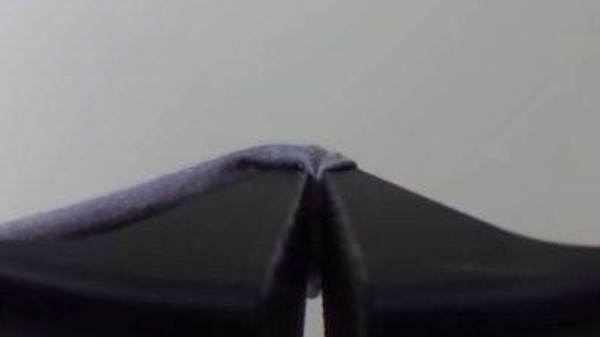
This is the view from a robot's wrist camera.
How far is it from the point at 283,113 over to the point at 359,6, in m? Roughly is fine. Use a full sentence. The distance of the point at 283,113 from the point at 359,6 is about 0.12 metres.
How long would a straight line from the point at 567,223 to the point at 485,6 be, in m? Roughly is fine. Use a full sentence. distance from the point at 567,223 to the point at 485,6 is roughly 0.21 metres
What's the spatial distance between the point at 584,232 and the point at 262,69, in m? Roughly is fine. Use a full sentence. As the crow flies, the point at 584,232 to the point at 262,69 is 0.32 metres.
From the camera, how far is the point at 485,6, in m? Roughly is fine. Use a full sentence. From the viewpoint of this photo, the point at 485,6 is 0.44 metres away.
